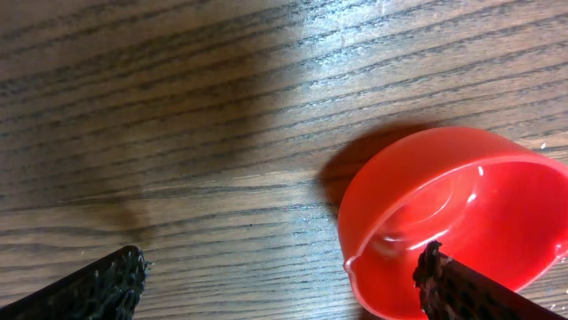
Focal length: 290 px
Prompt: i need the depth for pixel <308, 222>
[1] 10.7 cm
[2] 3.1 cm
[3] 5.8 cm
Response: 1

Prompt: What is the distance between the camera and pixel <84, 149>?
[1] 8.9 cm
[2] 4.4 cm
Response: 1

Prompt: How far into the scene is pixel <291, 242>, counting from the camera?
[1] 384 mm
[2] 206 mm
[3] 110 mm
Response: 3

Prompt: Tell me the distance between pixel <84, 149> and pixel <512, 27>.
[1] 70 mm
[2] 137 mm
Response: 2

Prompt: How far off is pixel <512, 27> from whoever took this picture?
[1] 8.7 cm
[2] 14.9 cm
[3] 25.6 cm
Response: 1

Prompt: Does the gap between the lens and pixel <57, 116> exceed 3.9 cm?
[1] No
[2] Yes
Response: 2

